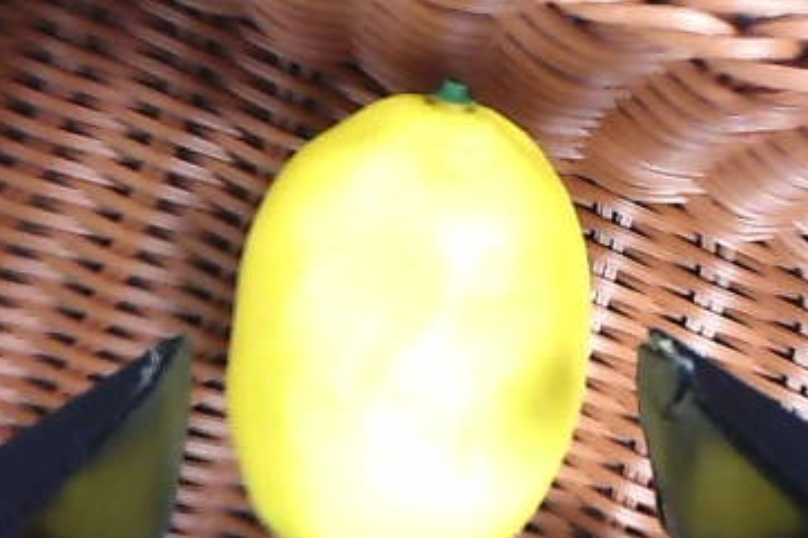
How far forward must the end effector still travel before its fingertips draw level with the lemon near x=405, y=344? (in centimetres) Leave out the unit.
0.8
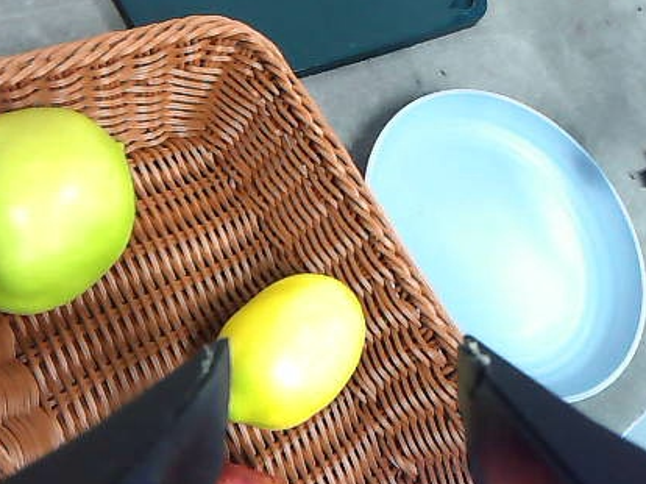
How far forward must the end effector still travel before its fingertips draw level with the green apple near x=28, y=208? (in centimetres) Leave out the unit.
12.1
